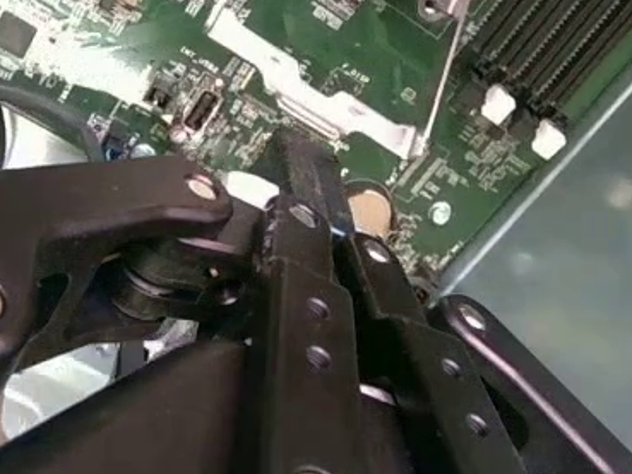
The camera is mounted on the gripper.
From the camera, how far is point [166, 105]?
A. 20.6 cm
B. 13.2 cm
A
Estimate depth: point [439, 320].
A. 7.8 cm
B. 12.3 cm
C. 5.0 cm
B
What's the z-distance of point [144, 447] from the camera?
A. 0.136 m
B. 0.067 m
B
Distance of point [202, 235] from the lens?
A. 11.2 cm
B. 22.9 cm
A
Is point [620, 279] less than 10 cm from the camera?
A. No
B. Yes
A
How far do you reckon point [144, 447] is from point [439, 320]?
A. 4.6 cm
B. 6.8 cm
B
